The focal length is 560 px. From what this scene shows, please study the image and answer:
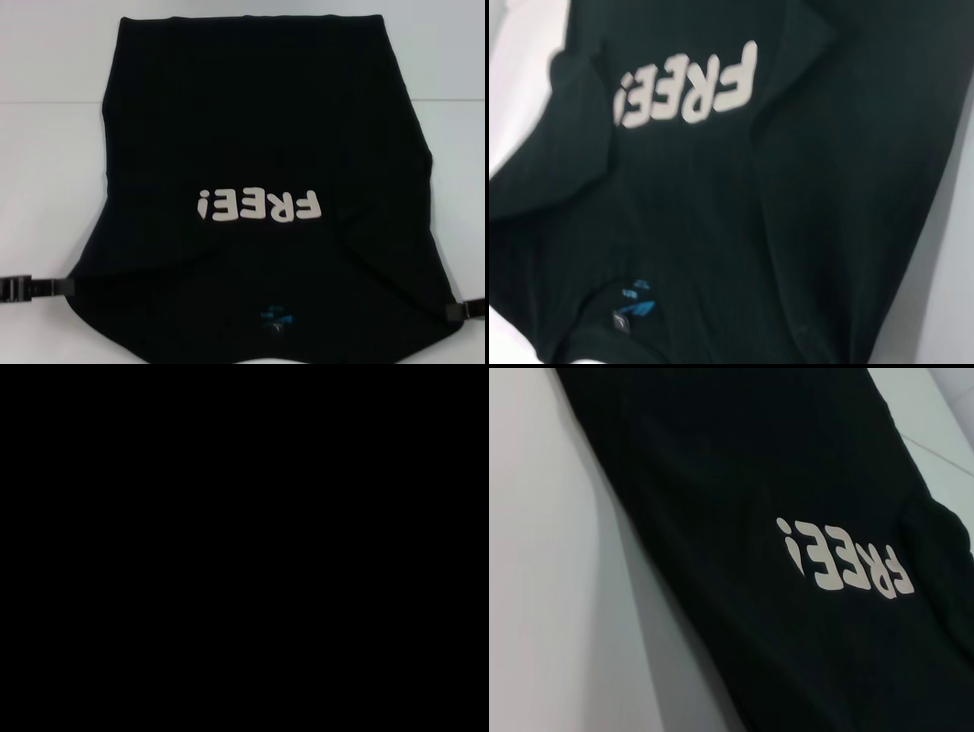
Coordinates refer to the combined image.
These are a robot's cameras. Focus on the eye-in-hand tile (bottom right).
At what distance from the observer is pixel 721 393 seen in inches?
15.70

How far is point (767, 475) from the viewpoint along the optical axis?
15.12 inches

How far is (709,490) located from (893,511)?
0.260 m

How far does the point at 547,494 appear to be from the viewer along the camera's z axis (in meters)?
0.247

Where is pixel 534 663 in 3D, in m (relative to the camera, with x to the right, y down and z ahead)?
(-0.071, 0.041, 0.204)

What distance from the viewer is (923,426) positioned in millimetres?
803

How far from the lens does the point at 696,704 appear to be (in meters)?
0.245

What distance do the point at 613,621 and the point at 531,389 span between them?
0.122 metres

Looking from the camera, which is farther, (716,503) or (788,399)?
(788,399)

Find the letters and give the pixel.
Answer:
(853,572)

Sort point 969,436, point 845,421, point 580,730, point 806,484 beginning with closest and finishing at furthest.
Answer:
point 580,730 < point 806,484 < point 845,421 < point 969,436

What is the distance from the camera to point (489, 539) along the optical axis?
216 mm

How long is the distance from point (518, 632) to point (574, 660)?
0.023m

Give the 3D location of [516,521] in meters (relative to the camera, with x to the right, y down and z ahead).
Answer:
(-0.086, -0.011, 0.229)

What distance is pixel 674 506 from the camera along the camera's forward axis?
0.961 feet

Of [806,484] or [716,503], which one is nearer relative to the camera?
[716,503]

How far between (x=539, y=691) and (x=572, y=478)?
10.4cm

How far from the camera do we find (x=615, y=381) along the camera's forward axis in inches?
12.07
